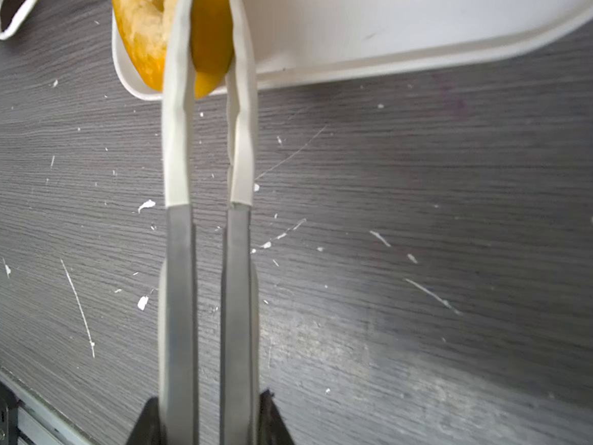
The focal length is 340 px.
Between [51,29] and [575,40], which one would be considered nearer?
[575,40]

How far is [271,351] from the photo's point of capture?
0.177 m

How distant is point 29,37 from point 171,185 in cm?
29.3

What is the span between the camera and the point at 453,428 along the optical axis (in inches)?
5.95

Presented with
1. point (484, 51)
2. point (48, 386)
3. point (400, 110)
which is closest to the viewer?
point (484, 51)

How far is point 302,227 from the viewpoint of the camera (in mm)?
167

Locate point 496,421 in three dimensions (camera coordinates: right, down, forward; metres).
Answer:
(0.068, 0.067, 0.146)

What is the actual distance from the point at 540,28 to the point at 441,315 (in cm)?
9.5

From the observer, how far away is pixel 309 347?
0.170 meters

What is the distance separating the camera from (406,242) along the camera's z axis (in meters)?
0.152

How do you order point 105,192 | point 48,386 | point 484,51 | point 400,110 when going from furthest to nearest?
point 48,386, point 105,192, point 400,110, point 484,51

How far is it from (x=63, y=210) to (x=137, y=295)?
0.099m

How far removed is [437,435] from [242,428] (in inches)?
4.42

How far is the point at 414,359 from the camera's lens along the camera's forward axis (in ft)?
0.506

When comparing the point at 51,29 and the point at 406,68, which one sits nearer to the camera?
the point at 406,68

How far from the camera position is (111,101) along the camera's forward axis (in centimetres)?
21.0

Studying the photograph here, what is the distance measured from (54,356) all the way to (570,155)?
0.338 m

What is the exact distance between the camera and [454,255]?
0.482 feet

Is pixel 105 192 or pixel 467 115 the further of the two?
pixel 105 192

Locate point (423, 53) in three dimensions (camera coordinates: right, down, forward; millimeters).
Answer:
(45, -59, 144)

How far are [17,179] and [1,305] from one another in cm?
12.5

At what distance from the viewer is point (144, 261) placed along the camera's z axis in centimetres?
20.7

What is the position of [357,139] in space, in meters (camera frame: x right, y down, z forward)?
(0.023, -0.033, 0.156)
